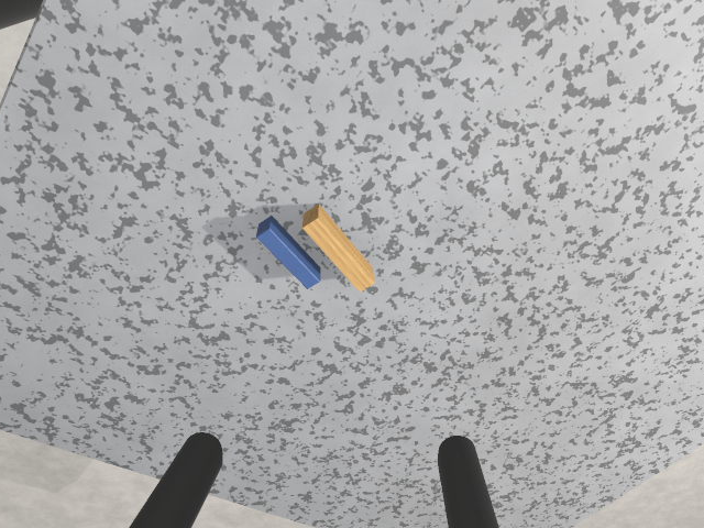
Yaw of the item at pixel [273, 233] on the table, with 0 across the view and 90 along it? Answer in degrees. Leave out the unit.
55
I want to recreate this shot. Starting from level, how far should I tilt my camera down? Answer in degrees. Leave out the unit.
56
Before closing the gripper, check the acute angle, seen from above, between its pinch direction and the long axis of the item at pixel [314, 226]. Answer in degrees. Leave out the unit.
56
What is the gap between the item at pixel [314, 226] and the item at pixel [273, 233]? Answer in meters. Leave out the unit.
0.019
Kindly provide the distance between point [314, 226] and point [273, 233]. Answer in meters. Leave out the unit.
0.030
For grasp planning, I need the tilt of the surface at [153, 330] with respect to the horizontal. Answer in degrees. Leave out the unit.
0
